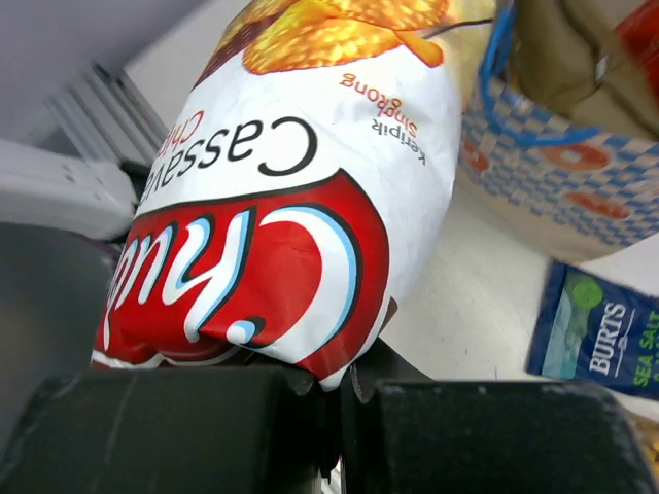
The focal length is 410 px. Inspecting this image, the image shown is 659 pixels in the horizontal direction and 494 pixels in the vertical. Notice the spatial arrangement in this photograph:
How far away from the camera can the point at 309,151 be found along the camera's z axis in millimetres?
97

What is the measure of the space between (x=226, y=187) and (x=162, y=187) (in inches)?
1.12

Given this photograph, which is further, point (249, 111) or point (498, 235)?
point (498, 235)

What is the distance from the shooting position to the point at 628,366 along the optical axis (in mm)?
425

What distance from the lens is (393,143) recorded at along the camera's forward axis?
106 millimetres

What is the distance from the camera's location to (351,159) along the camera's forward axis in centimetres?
9.8

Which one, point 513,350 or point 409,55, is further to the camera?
point 513,350

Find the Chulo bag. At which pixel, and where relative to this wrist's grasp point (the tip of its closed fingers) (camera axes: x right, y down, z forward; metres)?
(279,206), offset (-0.012, -0.028, -0.059)

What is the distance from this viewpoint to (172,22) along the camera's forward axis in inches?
21.17

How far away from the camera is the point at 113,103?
0.530 m

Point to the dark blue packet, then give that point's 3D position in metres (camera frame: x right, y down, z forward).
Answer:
[597,329], at (0.281, 0.083, 0.434)

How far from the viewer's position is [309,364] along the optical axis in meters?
0.080

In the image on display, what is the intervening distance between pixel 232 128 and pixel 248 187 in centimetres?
2.4

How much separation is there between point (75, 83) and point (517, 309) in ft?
2.076

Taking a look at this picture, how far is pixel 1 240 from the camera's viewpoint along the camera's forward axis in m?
0.543

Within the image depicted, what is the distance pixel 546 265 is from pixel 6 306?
0.682 m

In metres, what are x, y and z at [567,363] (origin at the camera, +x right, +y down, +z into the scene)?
(0.251, 0.120, 0.437)

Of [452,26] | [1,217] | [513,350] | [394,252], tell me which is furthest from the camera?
[513,350]

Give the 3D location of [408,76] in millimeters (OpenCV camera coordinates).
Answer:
(20, -50, 114)
